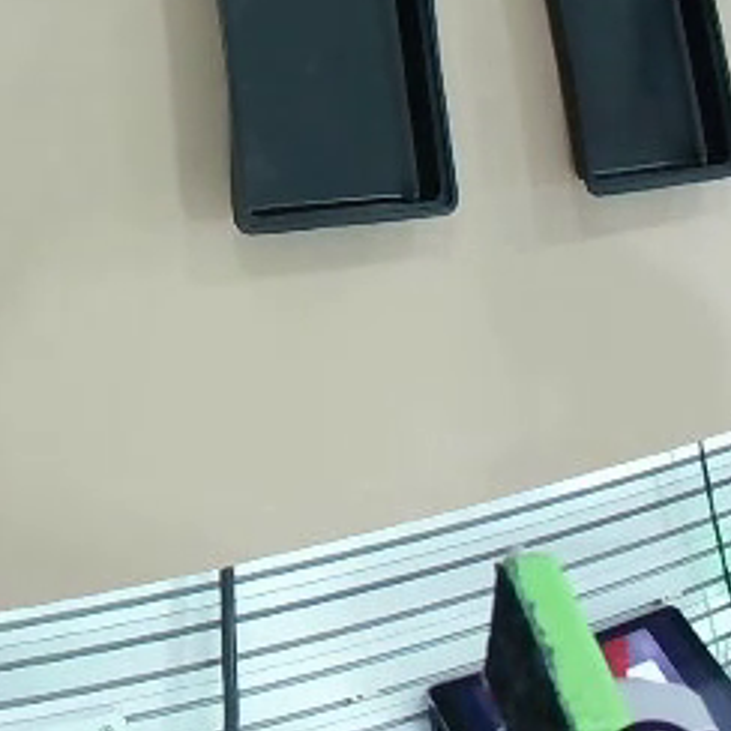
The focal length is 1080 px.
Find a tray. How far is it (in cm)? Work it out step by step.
Location: (340, 133)
Endpoints: (228, 72), (434, 51)
Apparent size = √((434 - 228)² + (72 - 51)²) = 207 px
True size ≈ 12.6 cm
Depth = focal length × true size / apparent size = 1080 × 12.6 / 207 = 65.7 cm
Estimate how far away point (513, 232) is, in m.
0.674
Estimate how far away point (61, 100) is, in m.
0.607
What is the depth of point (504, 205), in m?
0.673
